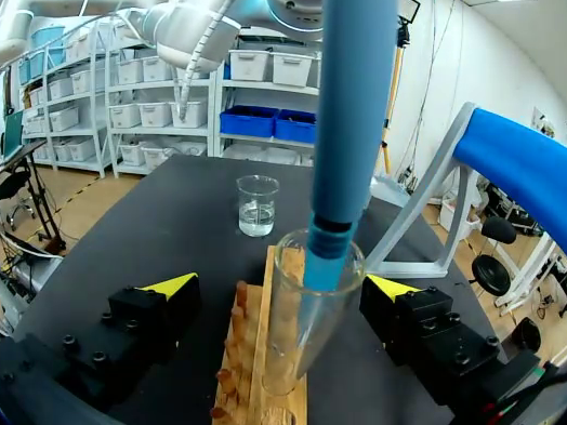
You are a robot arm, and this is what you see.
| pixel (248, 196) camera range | 0.33 metres |
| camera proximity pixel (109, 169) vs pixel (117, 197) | Pixel (117, 197) |
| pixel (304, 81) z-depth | 1.41 metres |
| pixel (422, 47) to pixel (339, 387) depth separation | 1.39 metres |
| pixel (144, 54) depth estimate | 1.63 metres |
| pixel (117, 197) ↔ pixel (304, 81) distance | 1.86 metres |
